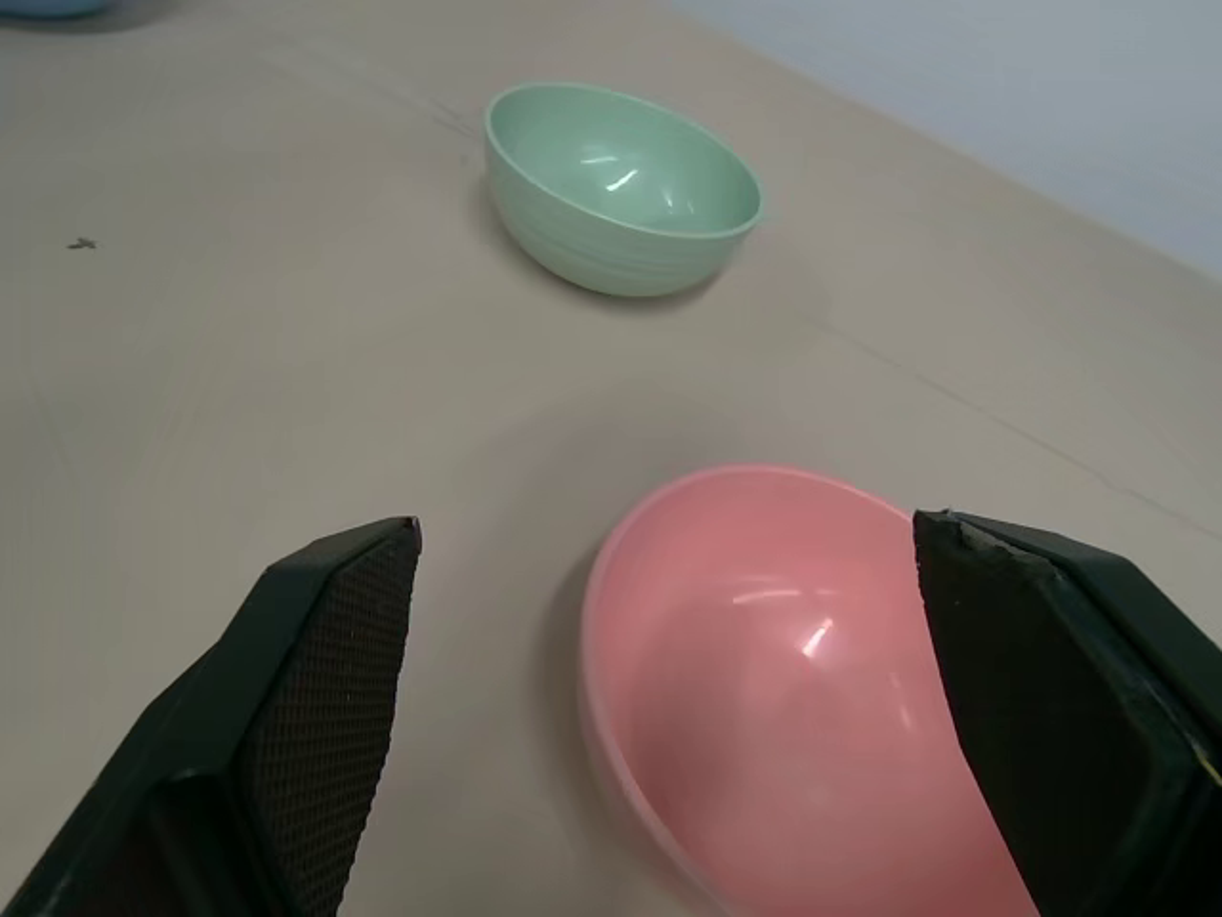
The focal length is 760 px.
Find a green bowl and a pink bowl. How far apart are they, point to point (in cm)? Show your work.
Green bowl: pixel (621, 195), depth ≈ 37.0 cm
Pink bowl: pixel (770, 725), depth ≈ 21.5 cm
Difference across the image ≈ 20.9 cm
Depth difference = 37.0 - 21.5 = 15.5 cm
Straight-line distance = √(difference across the image² + depth difference²) = √(20.9² + 15.5²) = 26.0 cm
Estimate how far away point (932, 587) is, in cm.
9.5
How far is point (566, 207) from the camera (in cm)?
29.1
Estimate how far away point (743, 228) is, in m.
0.32
